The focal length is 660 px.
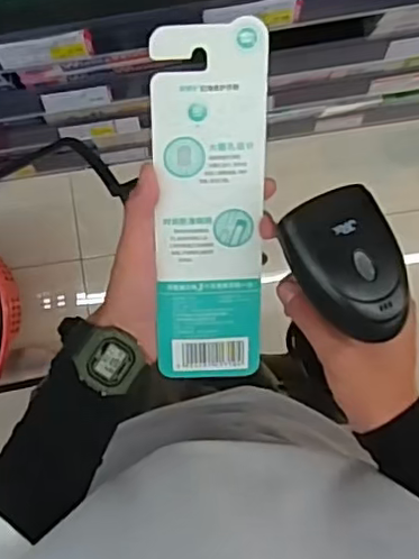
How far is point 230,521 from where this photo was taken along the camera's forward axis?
1.231 feet

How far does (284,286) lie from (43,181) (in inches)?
42.42

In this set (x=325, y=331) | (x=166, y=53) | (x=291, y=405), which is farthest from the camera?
(x=291, y=405)

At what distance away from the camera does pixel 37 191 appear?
1.427 m

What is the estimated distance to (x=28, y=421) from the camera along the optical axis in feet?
1.461

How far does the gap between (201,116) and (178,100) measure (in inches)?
0.68

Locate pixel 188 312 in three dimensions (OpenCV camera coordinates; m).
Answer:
(-0.015, 0.022, 0.452)

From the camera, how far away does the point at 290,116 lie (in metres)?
1.204

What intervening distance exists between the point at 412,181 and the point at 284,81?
580mm

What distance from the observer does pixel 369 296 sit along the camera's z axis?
0.397 metres

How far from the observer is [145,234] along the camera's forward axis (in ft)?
1.400

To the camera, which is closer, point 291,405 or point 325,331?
point 325,331

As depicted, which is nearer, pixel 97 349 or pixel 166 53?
pixel 166 53

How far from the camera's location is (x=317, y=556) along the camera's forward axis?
1.165ft

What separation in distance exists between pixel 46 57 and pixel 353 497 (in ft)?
1.743

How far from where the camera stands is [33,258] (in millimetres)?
1476

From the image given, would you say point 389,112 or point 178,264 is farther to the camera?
point 389,112

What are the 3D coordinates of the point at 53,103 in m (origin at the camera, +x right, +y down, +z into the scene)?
(-0.213, -0.241, 0.878)

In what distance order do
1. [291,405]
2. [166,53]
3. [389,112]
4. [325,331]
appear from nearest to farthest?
[166,53]
[325,331]
[291,405]
[389,112]

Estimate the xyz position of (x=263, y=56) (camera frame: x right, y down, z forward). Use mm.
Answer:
(31, -132, 392)

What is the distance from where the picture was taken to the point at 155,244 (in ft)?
1.419

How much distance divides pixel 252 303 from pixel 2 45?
420 millimetres

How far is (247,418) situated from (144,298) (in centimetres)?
18.6
